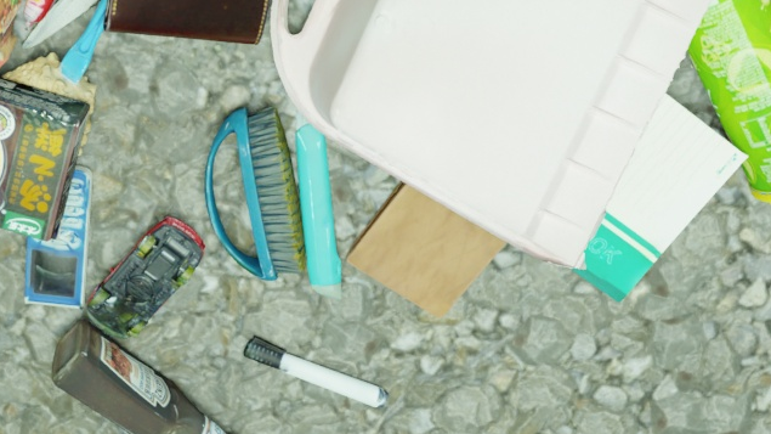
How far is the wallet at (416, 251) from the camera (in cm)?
91.2
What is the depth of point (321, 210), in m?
0.899
